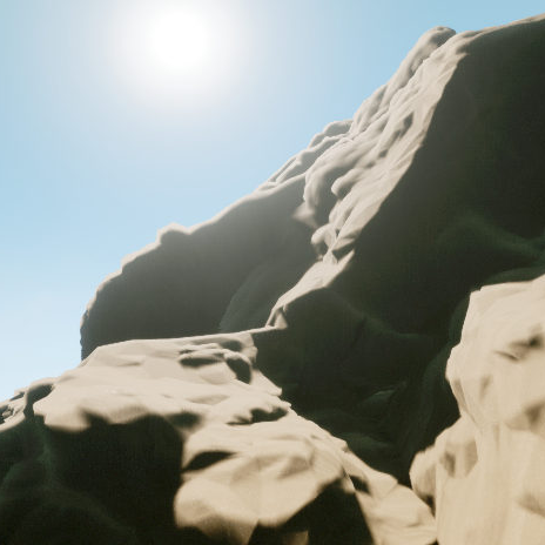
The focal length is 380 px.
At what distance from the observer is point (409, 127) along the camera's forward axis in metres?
19.6

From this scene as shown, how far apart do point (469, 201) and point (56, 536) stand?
17.2m

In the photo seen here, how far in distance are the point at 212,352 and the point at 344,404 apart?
543 cm

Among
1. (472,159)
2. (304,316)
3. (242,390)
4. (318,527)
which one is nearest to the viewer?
(318,527)

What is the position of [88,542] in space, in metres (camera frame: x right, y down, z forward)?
(-3.36, 4.92, 6.68)

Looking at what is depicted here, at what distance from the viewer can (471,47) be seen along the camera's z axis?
20887mm

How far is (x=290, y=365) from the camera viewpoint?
15.6m

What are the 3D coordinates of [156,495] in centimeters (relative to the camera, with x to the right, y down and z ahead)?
(-196, 377, 622)

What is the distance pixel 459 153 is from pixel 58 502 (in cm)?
1899

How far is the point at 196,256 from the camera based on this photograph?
107 ft

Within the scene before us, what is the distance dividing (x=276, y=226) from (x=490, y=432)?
77.5 feet

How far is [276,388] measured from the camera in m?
13.5

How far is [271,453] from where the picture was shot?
7464mm

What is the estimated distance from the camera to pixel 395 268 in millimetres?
13954

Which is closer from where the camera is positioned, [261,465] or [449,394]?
[261,465]

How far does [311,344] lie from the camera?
1515 cm

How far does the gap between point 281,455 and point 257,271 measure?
1913 centimetres

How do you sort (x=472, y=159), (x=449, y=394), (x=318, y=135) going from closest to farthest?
1. (x=449, y=394)
2. (x=472, y=159)
3. (x=318, y=135)

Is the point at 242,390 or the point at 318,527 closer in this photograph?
the point at 318,527

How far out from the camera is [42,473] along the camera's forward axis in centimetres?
779

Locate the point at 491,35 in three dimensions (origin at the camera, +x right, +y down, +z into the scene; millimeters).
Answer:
(11611, -12536, 20470)

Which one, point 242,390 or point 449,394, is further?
point 242,390

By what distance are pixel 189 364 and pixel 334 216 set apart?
1210 cm
